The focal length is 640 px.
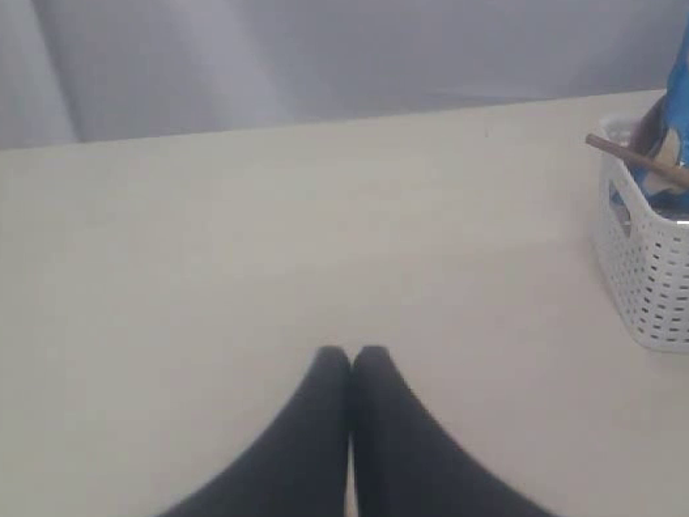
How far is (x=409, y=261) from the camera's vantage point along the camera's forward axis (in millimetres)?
484

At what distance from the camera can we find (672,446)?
13.07 inches

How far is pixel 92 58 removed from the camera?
0.655m

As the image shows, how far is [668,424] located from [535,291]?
0.125 metres

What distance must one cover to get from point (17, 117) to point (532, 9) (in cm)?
55.0

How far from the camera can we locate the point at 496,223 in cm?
51.8

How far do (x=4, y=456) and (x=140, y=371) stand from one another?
3.28 inches

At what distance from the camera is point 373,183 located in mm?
590

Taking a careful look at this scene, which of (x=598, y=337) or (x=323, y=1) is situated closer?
(x=598, y=337)

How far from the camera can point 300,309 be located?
0.446 m

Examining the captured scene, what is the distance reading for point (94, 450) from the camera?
0.360 meters

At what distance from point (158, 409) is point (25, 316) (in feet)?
0.495

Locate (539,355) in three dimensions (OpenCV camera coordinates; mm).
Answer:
(118, 59, 392)

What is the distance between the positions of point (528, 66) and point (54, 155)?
1.707ft

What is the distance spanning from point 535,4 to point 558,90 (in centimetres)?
10.4

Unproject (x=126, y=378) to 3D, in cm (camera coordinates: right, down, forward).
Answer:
(-13.4, 7.4, 40.4)

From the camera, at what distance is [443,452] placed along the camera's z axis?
3.22 inches

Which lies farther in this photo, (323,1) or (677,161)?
(323,1)

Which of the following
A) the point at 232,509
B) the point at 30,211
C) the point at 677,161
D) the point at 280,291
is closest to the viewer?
the point at 232,509

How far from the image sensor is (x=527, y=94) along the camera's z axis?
71.4cm

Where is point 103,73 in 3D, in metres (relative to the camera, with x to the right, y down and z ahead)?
(-0.247, -0.190, 0.665)

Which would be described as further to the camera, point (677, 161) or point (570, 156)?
point (570, 156)

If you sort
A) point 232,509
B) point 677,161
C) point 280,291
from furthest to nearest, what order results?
point 280,291 → point 677,161 → point 232,509
